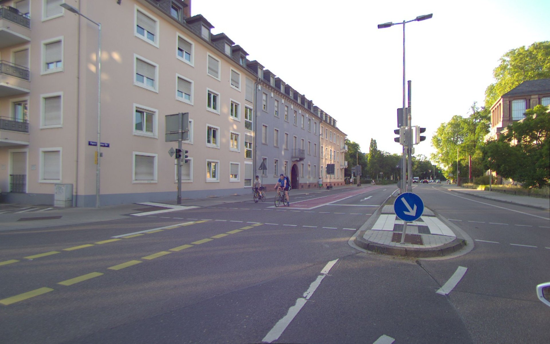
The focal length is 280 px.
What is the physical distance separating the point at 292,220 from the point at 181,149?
9.78 meters

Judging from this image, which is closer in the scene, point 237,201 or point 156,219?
point 156,219

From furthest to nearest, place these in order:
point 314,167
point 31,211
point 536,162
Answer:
point 314,167 > point 536,162 > point 31,211

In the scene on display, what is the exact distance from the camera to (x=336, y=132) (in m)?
60.2

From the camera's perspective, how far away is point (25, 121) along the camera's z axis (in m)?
14.8

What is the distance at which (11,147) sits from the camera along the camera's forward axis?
1531cm

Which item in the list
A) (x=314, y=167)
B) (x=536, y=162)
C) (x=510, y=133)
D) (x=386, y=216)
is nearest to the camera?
(x=386, y=216)

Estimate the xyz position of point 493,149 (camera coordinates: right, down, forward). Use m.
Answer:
(21.55, -2.32, 28.12)

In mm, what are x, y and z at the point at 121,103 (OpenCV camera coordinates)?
(-8391, -3651, 15213)

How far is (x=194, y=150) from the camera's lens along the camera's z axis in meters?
20.5

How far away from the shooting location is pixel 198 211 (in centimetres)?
1225

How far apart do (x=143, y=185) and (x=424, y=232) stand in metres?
14.9

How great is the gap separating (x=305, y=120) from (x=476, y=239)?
121 feet

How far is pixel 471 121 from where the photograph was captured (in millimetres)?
76796

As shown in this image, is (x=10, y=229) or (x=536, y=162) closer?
(x=10, y=229)

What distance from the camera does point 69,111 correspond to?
45.0 feet

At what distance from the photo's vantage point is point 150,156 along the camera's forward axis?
56.1 feet

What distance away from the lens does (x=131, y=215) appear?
11.2 m

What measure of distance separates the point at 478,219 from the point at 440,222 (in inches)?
92.4

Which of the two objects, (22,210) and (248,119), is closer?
(22,210)

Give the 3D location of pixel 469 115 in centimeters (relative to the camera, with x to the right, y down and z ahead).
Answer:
(4915, -1425, 7203)

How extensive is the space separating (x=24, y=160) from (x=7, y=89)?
3.74 meters

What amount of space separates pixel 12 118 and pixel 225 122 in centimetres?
1339
